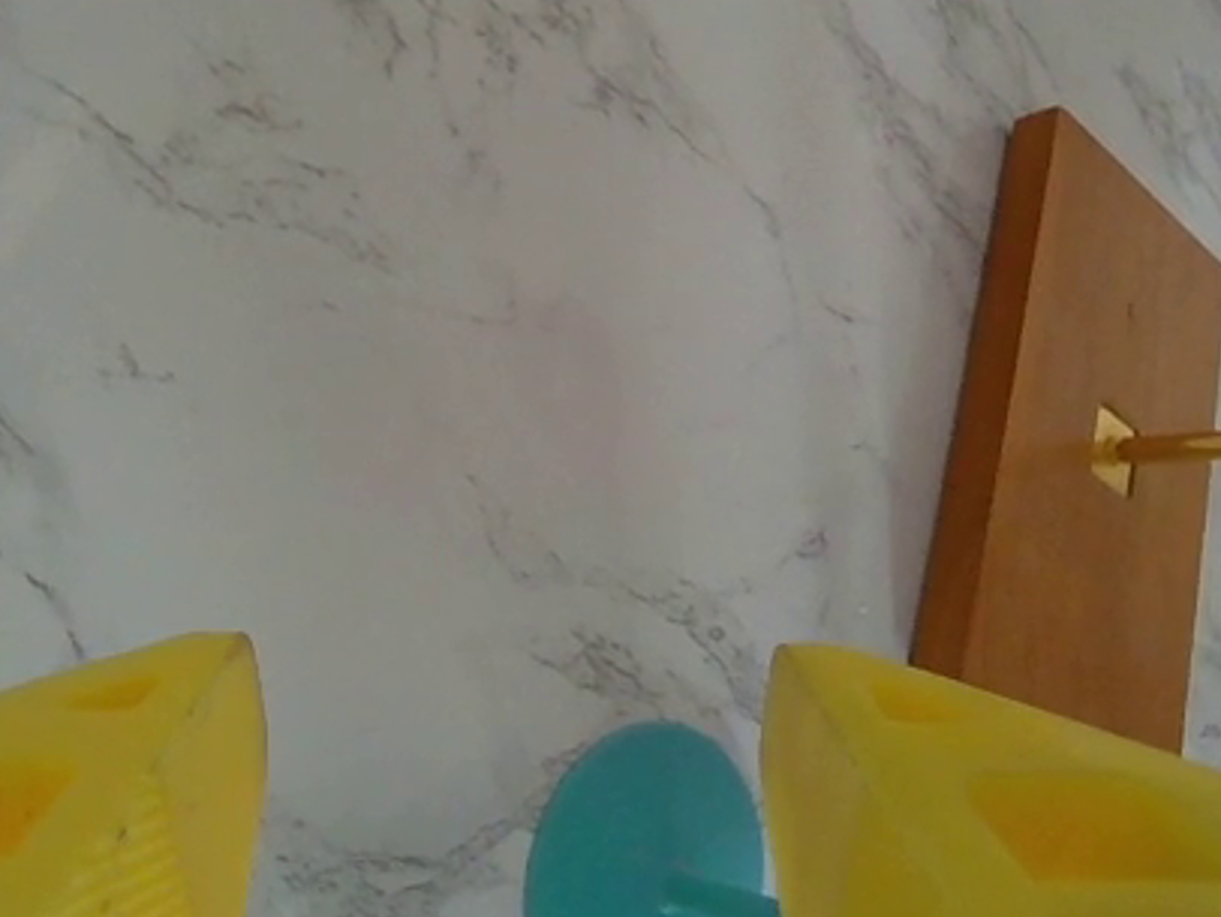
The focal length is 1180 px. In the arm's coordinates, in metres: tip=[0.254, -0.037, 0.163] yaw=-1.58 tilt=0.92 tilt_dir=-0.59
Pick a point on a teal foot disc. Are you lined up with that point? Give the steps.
Teal foot disc: pixel (654, 804)
Going straight down, the gripper lands at: (41, 626)
Offset right in the image ≈ 0.148 m
Offset up in the image ≈ -0.044 m
Image right, in the arm's axes = (cos(yaw), sin(yaw)) = (cos(-1.58), sin(-1.58)) = (-0.009, -1.000)
Image up, in the arm's axes = (-sin(yaw), cos(yaw)) = (1.000, -0.009)
Move = offset right * image right + offset up * image up = 0.148 * (-0.009, -1.000) + (-0.044) * (1.000, -0.009) = (-0.045, -0.148) m
Target = tip + move = (0.254, -0.037) + (-0.045, -0.148) = (0.209, -0.185) m
Length of the move = sqrt((-0.045)^2 + (-0.148)^2) = 0.155 m
Lined up (within 0.02 m)? 0.155 >= 0.02, so no
